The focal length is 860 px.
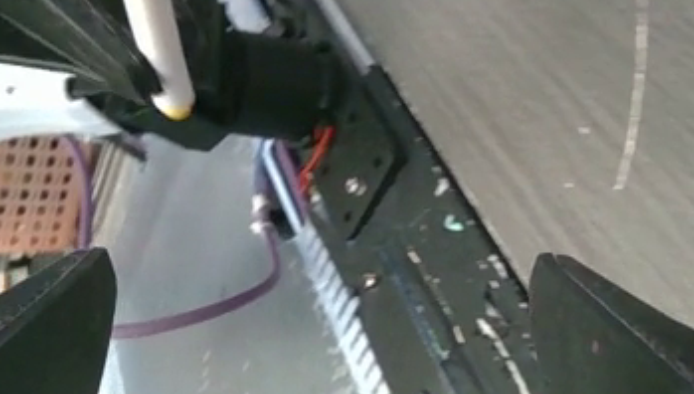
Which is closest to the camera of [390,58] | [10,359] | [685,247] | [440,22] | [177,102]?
[10,359]

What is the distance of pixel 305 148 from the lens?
52.7cm

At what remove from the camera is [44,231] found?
1.027 m

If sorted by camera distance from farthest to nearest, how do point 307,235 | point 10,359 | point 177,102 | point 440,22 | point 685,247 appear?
point 307,235 → point 440,22 → point 685,247 → point 177,102 → point 10,359

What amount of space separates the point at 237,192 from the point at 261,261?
0.236 feet

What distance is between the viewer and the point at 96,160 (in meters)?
1.015

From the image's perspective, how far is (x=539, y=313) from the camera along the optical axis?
142mm

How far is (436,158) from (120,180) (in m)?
0.559

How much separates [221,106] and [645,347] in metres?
0.391

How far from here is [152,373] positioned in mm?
767

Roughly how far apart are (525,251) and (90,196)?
73.6 centimetres

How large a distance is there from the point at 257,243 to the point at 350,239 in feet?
0.434

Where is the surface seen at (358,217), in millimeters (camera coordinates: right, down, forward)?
(6, 11, 476)

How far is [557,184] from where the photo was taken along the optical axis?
361 millimetres

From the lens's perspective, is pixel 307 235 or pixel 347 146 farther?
pixel 307 235

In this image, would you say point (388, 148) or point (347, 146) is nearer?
point (388, 148)

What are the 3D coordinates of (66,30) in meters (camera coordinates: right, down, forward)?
(-0.066, -0.039, 0.200)

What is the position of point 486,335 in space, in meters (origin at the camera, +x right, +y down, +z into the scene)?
(0.062, 0.062, 0.391)

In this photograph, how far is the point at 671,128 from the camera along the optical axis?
1.027 feet

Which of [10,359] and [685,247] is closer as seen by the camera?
[10,359]

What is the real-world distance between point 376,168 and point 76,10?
287 millimetres

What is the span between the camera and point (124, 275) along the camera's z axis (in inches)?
34.37

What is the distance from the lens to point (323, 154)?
0.513m
